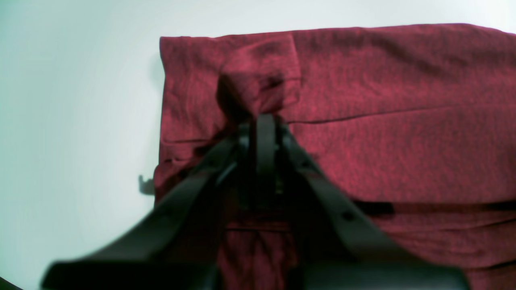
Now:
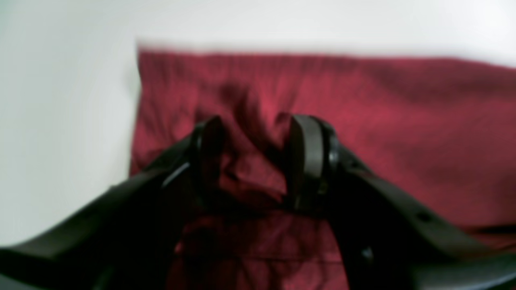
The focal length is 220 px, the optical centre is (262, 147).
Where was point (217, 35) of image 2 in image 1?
[234, 29]
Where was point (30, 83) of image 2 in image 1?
[77, 81]
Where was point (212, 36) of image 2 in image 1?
[229, 30]
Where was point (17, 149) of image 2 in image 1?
[69, 137]
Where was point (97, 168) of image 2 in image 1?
[136, 152]
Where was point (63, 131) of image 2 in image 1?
[106, 121]
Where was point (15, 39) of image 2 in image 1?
[63, 44]
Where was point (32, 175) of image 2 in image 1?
[83, 159]
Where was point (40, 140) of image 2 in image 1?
[87, 129]
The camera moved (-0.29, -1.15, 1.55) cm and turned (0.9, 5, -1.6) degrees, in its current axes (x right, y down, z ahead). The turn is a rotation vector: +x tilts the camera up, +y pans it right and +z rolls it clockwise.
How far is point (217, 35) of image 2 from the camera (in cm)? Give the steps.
In image 1: (234, 29)
Lens distortion: small
Without the rotation = (234, 29) rotated by (-0.9, -5, 1.6) degrees = (218, 31)
Parallax in y = 31 - 35 = -4 px, too small to triangulate
Depth by eye ≈ 15.1 cm
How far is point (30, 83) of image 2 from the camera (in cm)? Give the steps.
In image 1: (77, 81)
Lens distortion: too large to triangulate
Depth by eye ≈ 15.9 cm
